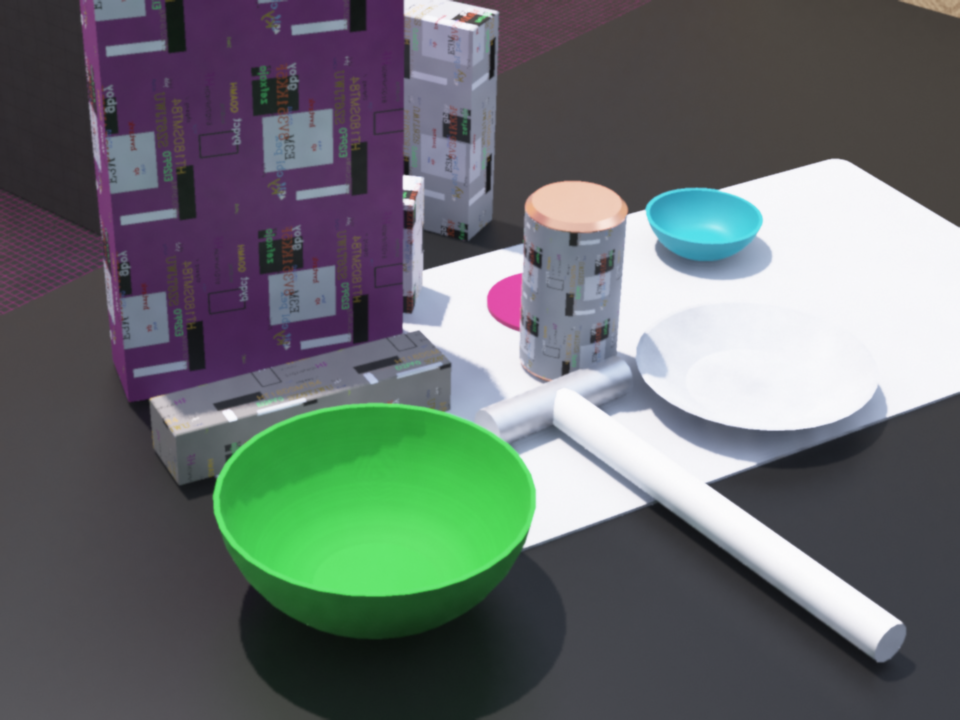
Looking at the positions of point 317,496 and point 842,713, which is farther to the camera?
point 317,496

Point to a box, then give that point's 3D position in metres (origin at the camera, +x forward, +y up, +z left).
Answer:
(451, 111), at (1.376, 0.181, 0.021)

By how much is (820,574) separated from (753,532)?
1.97 inches

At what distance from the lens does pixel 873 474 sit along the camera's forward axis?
118.5 centimetres

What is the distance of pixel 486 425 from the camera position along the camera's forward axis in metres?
1.187

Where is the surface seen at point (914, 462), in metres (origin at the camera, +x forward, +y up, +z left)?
(1.197, -0.065, -0.275)

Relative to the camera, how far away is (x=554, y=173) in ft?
5.010

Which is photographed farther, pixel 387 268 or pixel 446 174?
pixel 446 174

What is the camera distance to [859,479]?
1180mm

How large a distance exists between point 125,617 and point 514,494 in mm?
227

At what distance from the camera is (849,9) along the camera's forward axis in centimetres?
184.4

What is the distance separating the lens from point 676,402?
3.947 ft

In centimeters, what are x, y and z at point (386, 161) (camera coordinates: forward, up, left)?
(120.1, 12.6, 5.9)

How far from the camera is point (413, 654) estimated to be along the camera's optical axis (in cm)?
103.1

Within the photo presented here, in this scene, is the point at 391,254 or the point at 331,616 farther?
the point at 391,254

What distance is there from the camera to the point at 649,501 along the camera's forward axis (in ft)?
3.776

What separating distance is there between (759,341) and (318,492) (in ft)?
1.164

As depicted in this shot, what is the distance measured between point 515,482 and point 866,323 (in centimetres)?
37.9
